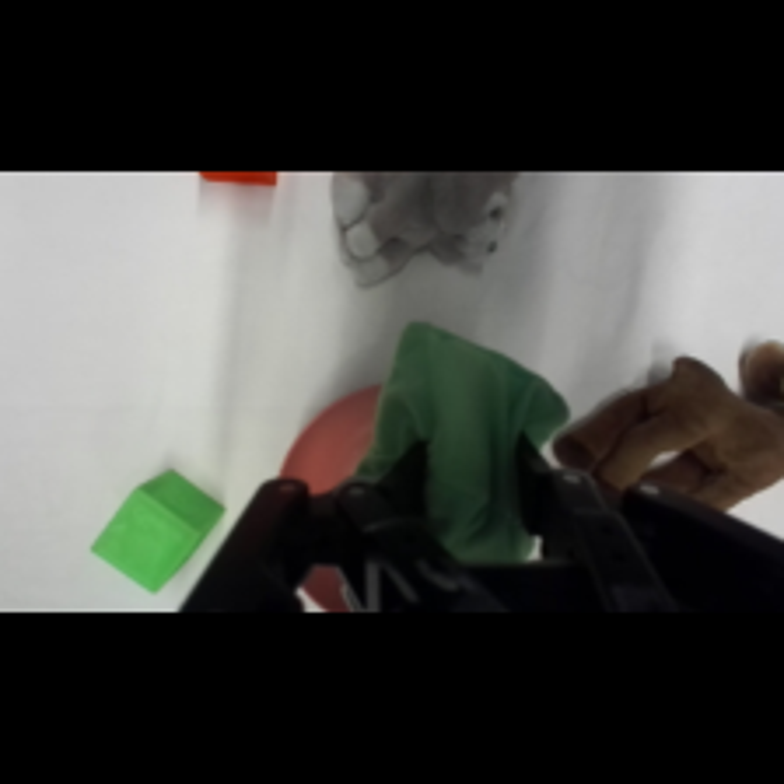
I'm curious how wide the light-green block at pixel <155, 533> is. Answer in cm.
5.8 cm
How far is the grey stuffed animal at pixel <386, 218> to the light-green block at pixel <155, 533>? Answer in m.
0.269 m
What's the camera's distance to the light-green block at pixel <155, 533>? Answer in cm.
29.8 cm
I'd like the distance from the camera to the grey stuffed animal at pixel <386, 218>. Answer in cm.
27.8 cm
